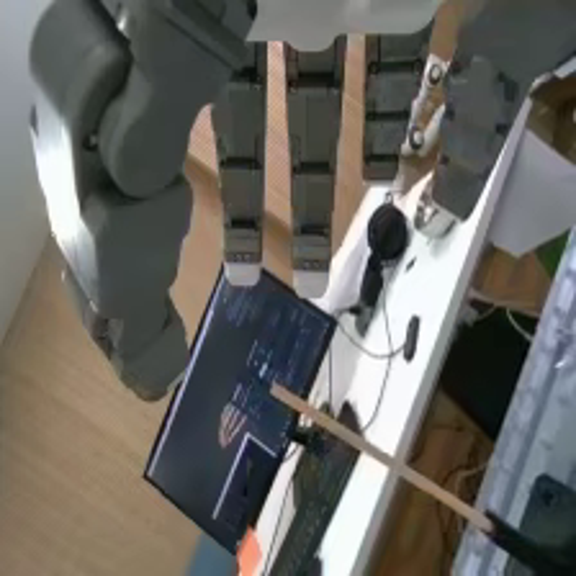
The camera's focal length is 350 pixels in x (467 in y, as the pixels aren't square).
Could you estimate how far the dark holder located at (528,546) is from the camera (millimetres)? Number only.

191

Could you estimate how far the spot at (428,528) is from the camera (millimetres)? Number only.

1525

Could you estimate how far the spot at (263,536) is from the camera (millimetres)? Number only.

1114

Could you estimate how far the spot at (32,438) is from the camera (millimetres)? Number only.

2544

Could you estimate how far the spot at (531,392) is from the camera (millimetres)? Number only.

266

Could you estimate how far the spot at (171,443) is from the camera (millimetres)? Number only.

953

